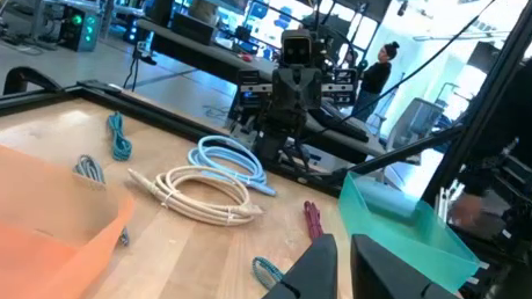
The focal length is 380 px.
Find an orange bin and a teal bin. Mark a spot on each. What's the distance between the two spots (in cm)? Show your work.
Orange bin: pixel (29, 221), depth ≈ 33.5 cm
Teal bin: pixel (441, 260), depth ≈ 54.4 cm
Gap across the image ≈ 45.2 cm
Depth gap = 54.4 - 33.5 = 20.9 cm
Straight-line distance = sqrt(gap across the image^2 + depth gap^2) = sqrt(45.2^2 + 20.9^2) = 49.8 cm
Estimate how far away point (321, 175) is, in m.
0.78
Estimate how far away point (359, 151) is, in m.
1.12
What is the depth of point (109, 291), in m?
0.31
